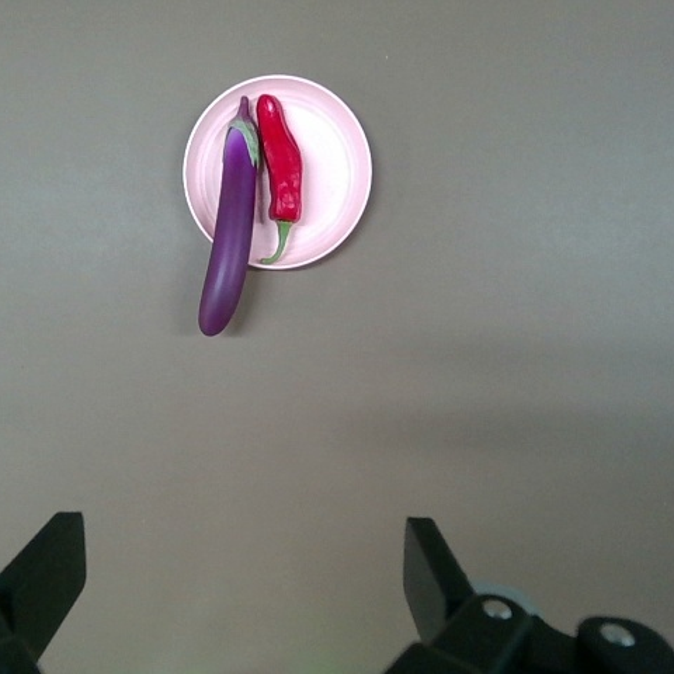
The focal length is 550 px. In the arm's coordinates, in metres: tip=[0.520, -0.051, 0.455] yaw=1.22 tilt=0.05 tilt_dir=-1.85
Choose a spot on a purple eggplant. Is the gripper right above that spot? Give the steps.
Purple eggplant: at (223, 284)
Spot straight below the gripper: (292, 360)
Offset right in the image ≈ -0.065 m
Offset up in the image ≈ 0.086 m
Image right, in the arm's axes = (cos(yaw), sin(yaw)) = (cos(1.22), sin(1.22)) = (0.344, 0.939)
Image up, in the arm's axes = (-sin(yaw), cos(yaw)) = (-0.939, 0.344)
Move = offset right · image right + offset up · image up = -0.065 · (0.344, 0.939) + 0.086 · (-0.939, 0.344) = (-0.103, -0.031) m
Goal = tip + move = (0.520, -0.051) + (-0.103, -0.031) = (0.417, -0.082) m
Length of the move = √((-0.103)² + (-0.031)²) = 0.108 m
Lined up (within 0.02 m)? 0.108 ≥ 0.02, so no
